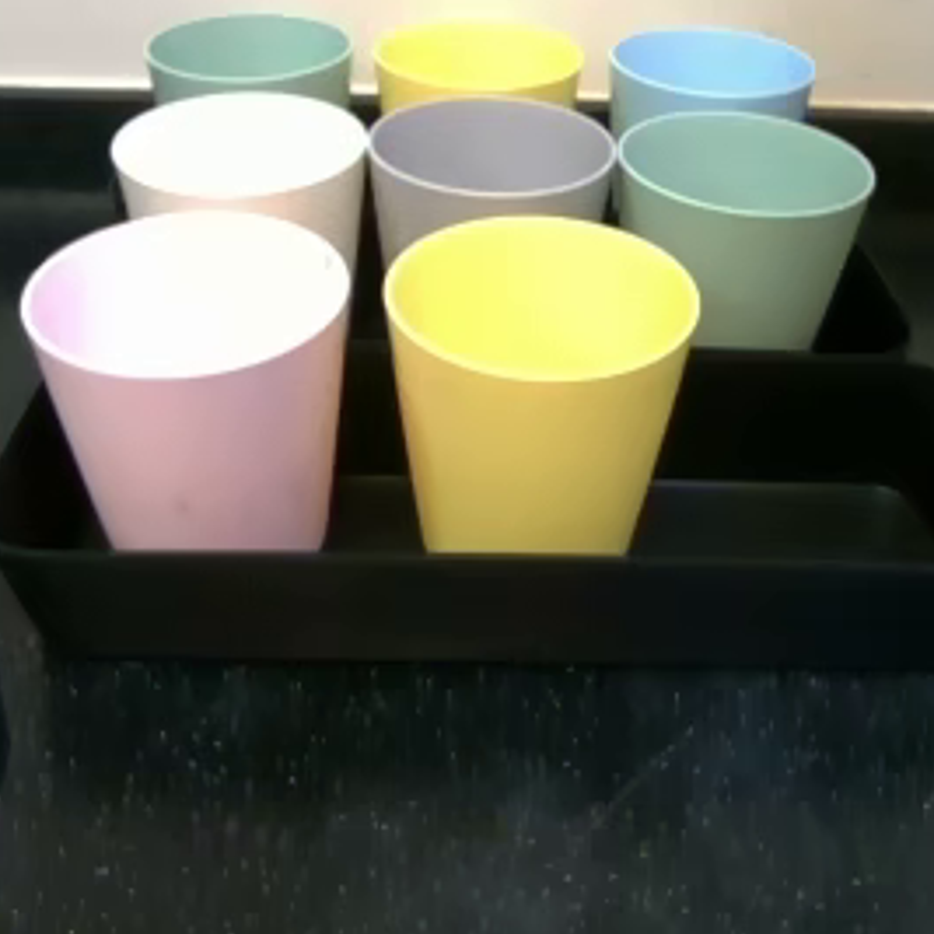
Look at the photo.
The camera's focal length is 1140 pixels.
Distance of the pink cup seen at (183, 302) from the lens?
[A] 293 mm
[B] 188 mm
[A]
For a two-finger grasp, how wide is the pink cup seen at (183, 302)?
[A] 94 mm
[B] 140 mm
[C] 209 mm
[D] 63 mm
[D]
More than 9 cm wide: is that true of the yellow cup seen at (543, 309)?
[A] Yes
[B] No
[B]
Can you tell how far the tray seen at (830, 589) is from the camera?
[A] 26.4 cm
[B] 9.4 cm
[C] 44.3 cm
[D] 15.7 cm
[A]
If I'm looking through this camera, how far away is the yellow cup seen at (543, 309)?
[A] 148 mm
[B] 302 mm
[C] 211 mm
[B]
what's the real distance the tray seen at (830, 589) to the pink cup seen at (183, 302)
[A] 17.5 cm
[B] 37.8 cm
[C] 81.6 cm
[A]
